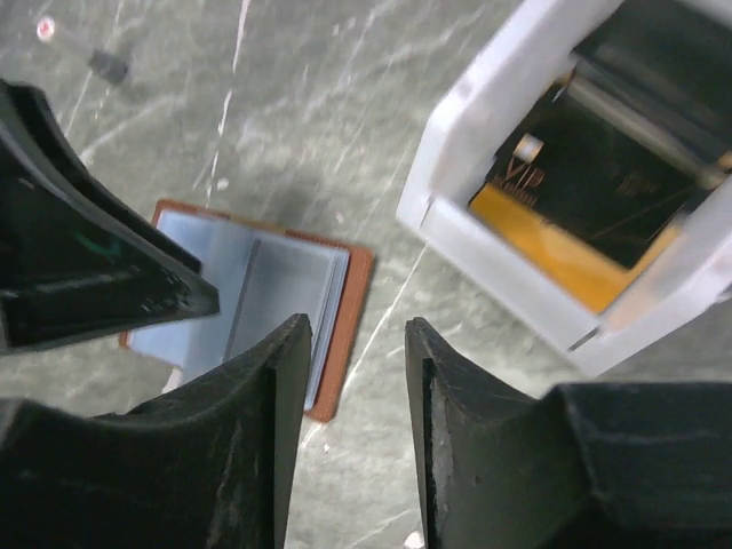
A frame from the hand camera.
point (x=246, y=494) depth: 8cm
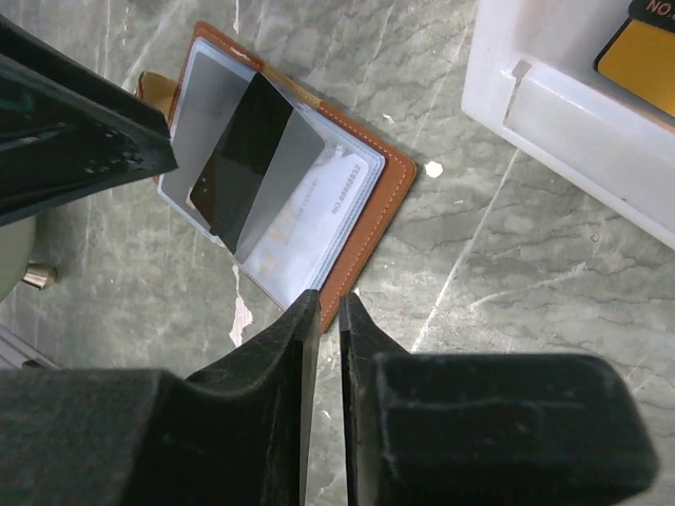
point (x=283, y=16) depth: 20cm
